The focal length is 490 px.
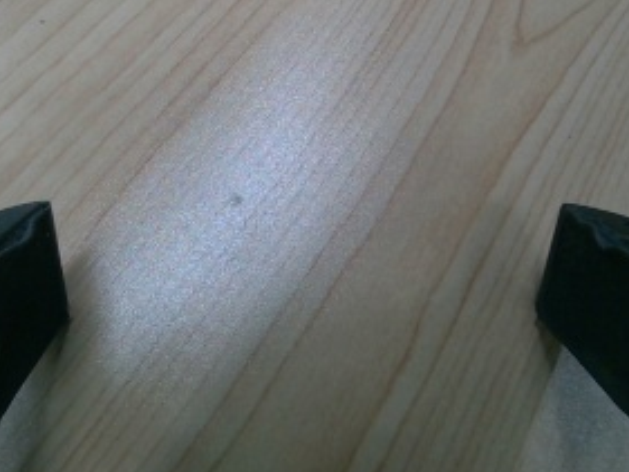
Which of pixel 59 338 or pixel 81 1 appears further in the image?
pixel 81 1

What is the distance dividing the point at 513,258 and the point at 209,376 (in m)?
0.067

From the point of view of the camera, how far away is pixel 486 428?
93 millimetres

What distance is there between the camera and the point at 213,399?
0.295ft

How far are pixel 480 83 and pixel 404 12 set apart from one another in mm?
28

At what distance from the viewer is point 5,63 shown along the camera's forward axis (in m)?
0.112

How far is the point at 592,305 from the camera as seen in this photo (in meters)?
0.080

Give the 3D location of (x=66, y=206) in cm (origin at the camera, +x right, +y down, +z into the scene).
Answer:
(-5.4, -0.6, 10.0)

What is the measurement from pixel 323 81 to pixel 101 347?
79mm

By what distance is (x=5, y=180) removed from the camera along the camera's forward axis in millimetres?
101

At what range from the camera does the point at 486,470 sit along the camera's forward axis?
90 millimetres

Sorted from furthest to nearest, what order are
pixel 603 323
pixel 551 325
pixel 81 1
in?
pixel 81 1 > pixel 551 325 > pixel 603 323

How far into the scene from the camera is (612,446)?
94mm

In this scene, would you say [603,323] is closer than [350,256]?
Yes

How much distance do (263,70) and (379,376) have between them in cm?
7.6

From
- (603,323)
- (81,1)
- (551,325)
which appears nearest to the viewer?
(603,323)

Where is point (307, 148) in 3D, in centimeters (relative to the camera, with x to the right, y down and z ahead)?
(-0.2, -2.0, 11.2)

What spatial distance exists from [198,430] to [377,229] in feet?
0.177

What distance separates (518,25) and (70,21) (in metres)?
0.117

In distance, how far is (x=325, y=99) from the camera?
117mm

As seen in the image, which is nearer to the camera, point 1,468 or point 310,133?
point 1,468

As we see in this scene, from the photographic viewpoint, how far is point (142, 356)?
9.1cm

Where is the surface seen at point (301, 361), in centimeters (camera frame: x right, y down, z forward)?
(-0.3, 2.4, 9.4)
